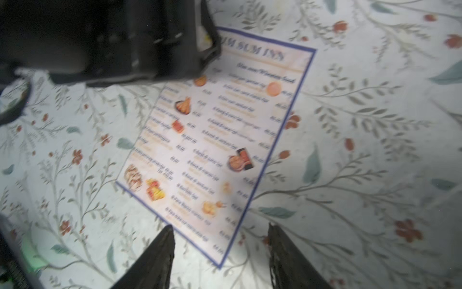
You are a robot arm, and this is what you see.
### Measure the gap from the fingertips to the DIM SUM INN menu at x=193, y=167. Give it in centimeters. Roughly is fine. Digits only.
8

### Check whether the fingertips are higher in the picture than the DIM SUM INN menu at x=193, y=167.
no

